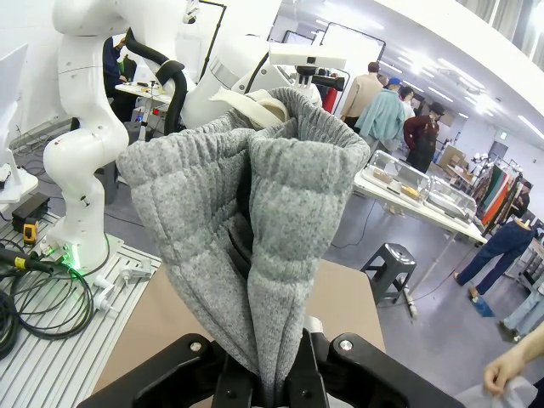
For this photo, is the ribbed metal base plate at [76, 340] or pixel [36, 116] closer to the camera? The ribbed metal base plate at [76, 340]
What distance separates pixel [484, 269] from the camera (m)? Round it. 3.3 m
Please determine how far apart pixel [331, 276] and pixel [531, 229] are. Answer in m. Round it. 2.7 m
